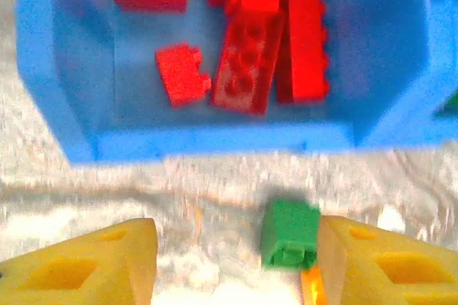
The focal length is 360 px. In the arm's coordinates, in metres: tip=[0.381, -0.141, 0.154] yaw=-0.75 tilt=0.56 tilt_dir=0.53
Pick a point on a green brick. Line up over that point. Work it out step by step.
Green brick: pixel (290, 234)
Where the gripper would land: (197, 177)
Offset right in the image ≈ 0.053 m
Offset up in the image ≈ -0.030 m
Image right, in the arm's axes = (cos(yaw), sin(yaw)) = (cos(-0.75), sin(-0.75)) = (0.732, -0.682)
Image up, in the arm's axes = (-sin(yaw), cos(yaw)) = (0.682, 0.732)
Move = offset right × image right + offset up × image up = 0.053 × (0.732, -0.682) + (-0.030) × (0.682, 0.732) = (0.018, -0.058) m
Goal = tip + move = (0.381, -0.141) + (0.018, -0.058) = (0.399, -0.199) m
Distance to move = √(0.018² + (-0.058)²) = 0.061 m
Lined up before the move (within 0.02 m)? 0.061 ≥ 0.02, so no
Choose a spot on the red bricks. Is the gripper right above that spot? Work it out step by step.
Red bricks: pixel (258, 19)
Where the gripper would land: (197, 177)
Offset right in the image ≈ 0.030 m
Offset up in the image ≈ 0.091 m
Image right, in the arm's axes = (cos(yaw), sin(yaw)) = (cos(-0.75), sin(-0.75)) = (0.732, -0.682)
Image up, in the arm's axes = (-sin(yaw), cos(yaw)) = (0.682, 0.732)
Move = offset right × image right + offset up × image up = 0.030 × (0.732, -0.682) + 0.091 × (0.682, 0.732) = (0.084, 0.046) m
Goal = tip + move = (0.381, -0.141) + (0.084, 0.046) = (0.465, -0.095) m
Distance to move = √(0.084² + 0.046²) = 0.096 m
Lined up (within 0.02 m)? 0.096 ≥ 0.02, so no
